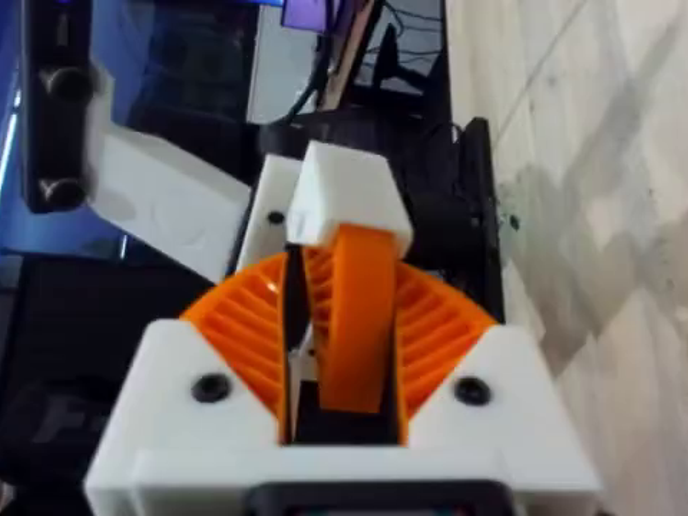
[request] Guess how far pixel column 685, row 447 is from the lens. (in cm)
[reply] 22.9
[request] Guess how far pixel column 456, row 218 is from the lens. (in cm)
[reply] 40.7
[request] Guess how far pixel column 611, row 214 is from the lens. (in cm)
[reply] 29.0
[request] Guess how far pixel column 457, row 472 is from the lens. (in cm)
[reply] 11.3
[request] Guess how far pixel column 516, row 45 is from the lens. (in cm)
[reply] 41.9
